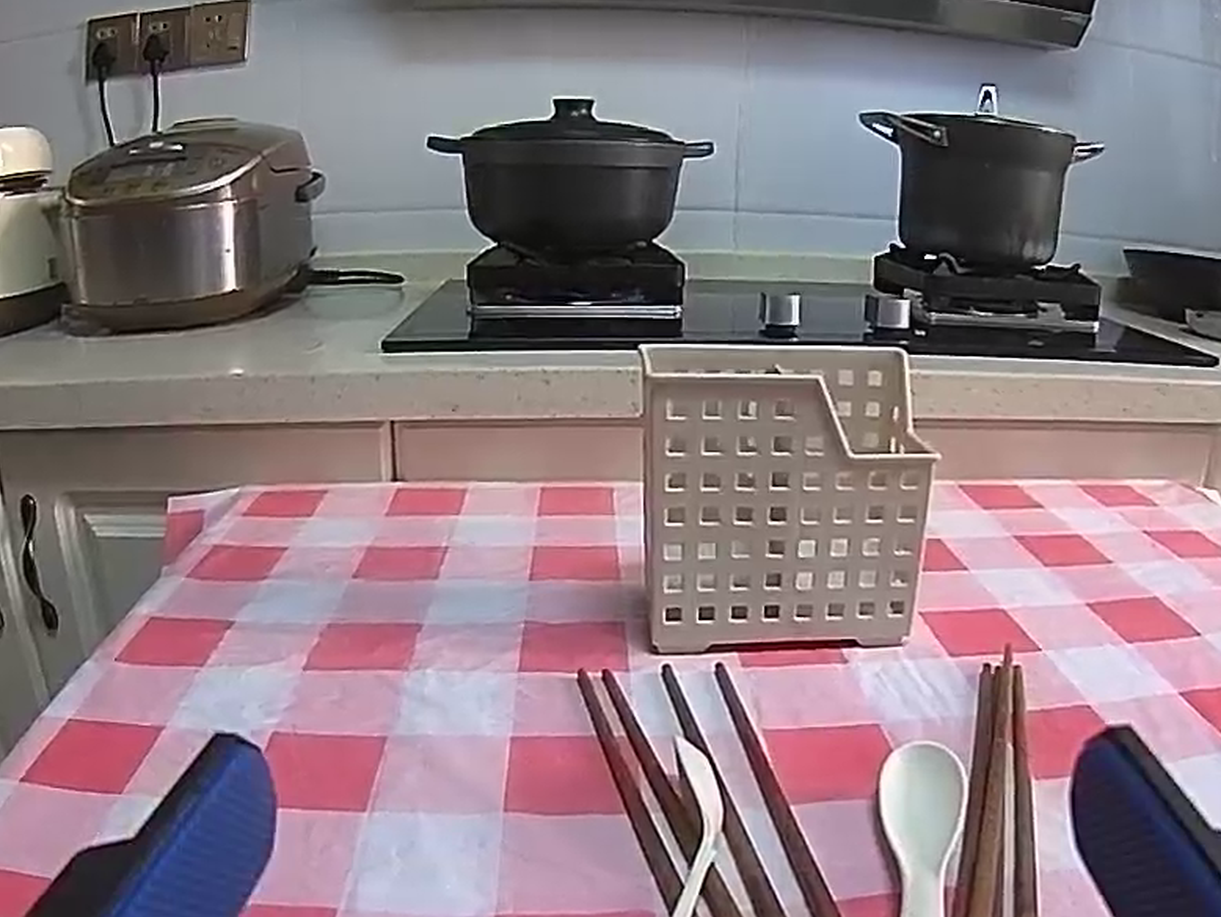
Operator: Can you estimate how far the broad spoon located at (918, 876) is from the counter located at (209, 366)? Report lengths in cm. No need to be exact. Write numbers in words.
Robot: sixty-seven centimetres
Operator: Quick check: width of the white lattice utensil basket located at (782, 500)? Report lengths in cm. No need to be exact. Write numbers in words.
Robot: fifteen centimetres
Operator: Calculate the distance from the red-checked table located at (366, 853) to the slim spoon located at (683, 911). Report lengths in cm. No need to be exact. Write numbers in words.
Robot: thirteen centimetres
